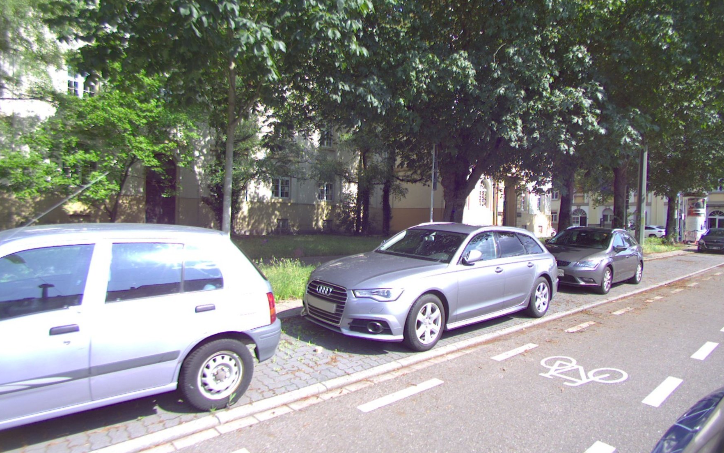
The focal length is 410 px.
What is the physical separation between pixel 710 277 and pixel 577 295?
23.8 ft

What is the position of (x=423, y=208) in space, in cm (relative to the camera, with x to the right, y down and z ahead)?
(488, -136, 3234)

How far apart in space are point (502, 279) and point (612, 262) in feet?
16.4

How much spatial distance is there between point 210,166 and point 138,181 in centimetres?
422

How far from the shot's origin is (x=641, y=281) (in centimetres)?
1097

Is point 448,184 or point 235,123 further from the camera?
point 448,184

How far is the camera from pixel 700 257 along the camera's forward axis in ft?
62.8

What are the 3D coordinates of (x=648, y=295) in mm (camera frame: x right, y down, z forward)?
(6392, 1481, 9149)

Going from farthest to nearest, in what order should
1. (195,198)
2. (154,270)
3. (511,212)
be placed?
(511,212) > (195,198) > (154,270)

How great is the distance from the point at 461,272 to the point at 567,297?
4.38 m

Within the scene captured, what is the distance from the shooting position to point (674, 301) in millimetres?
8413

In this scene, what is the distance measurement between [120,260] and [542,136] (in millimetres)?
7760

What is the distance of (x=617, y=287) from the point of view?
9995 mm

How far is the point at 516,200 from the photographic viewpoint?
37.2 m

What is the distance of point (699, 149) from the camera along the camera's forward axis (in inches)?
1015

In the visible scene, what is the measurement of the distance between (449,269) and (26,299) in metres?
4.35

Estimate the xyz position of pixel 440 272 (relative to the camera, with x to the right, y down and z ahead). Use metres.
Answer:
(0.96, 0.54, 5.01)

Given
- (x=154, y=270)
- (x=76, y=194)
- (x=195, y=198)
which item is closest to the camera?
(x=154, y=270)

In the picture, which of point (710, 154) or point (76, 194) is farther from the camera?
point (710, 154)

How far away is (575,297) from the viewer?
851 centimetres

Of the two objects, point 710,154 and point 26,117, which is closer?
point 26,117

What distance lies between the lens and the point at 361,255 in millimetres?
5749

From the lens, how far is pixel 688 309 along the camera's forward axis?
759cm
